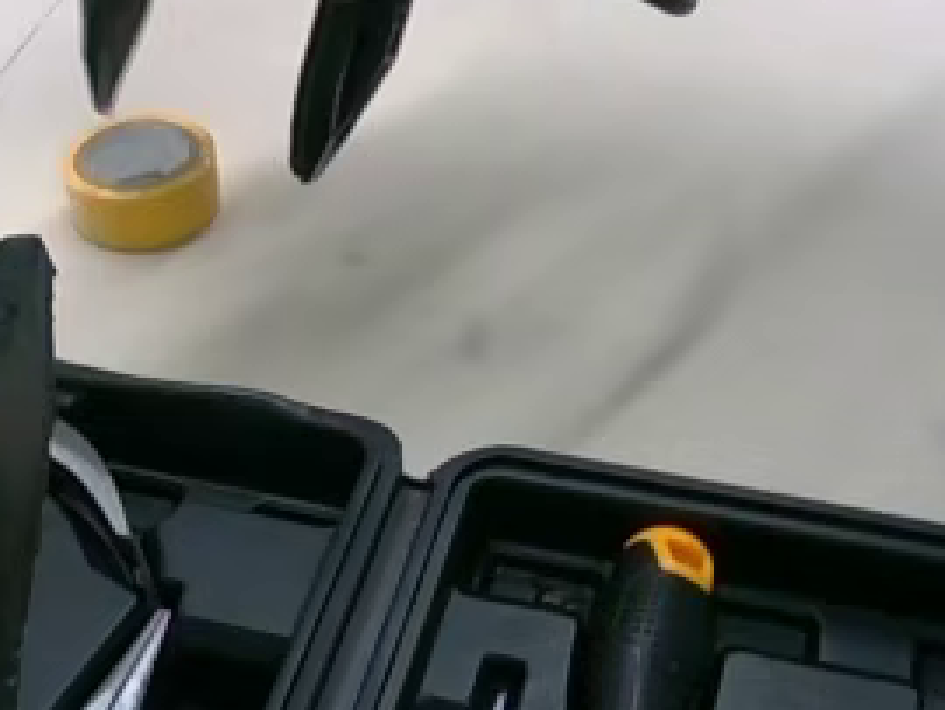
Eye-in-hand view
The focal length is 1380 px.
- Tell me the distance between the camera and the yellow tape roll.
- 15.7 inches
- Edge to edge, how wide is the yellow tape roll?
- 1.8 inches
